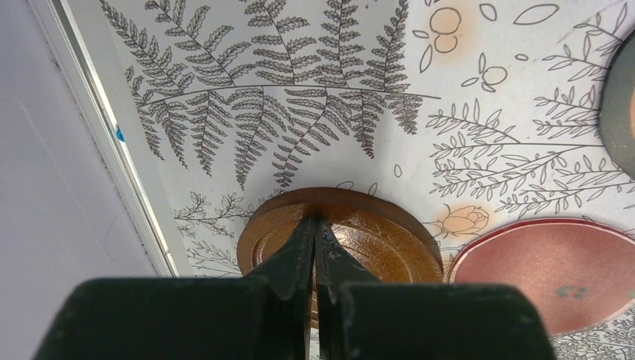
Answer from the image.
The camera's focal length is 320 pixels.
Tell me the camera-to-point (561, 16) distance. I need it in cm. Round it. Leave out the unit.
9

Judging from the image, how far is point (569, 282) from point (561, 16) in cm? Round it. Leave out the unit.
12

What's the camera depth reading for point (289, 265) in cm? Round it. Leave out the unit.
9

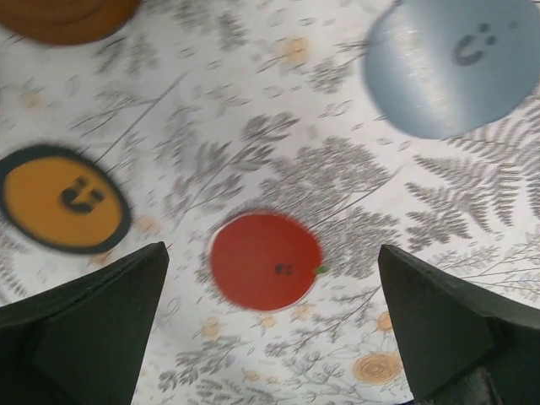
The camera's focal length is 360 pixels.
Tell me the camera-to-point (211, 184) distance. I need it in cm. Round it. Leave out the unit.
23

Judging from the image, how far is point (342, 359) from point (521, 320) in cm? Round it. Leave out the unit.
25

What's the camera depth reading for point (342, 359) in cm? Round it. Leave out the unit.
30

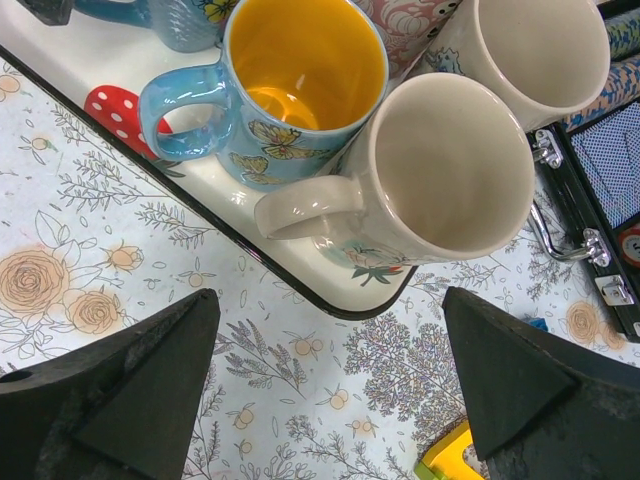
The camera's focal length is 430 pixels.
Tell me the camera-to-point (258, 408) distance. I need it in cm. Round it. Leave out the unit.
30

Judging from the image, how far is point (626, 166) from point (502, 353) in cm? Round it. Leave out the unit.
40

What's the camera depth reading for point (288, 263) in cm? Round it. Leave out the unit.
31

